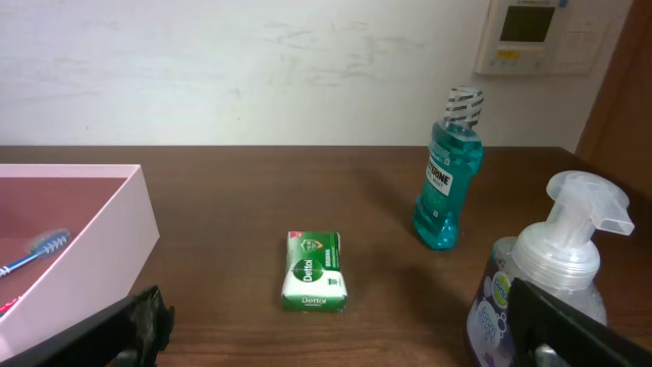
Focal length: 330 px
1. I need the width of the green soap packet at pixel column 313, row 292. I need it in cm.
4.9 cm
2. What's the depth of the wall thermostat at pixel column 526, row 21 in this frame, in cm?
54.7 cm
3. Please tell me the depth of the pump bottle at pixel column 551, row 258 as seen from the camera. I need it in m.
0.192 m
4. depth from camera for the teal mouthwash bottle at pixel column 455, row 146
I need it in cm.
32.8 cm
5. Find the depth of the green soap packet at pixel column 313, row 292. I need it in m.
0.285 m
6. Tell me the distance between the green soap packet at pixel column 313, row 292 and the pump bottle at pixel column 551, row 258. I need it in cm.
17.7 cm
